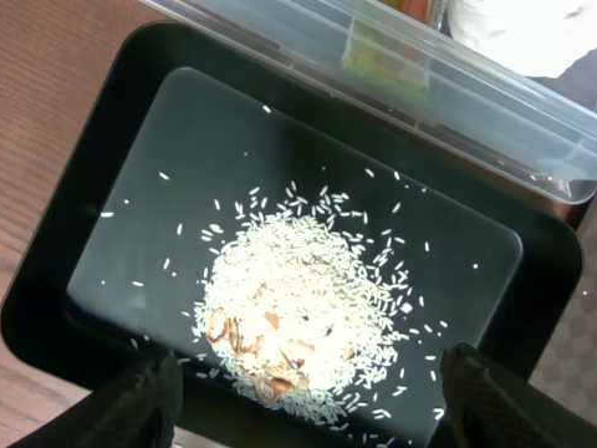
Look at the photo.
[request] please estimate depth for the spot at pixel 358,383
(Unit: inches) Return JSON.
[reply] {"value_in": 10.0}
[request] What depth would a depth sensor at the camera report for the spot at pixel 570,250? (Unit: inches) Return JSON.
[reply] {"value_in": 8.8}
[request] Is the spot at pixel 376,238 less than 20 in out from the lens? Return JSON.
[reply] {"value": true}
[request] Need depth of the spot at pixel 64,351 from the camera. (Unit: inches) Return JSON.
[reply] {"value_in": 8.8}
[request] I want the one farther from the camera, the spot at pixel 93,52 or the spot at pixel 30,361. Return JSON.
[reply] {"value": "spot at pixel 93,52"}
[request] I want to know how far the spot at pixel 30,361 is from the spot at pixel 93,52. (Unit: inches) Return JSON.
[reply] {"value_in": 6.7}
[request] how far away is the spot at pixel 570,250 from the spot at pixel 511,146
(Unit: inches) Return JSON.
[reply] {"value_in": 2.7}
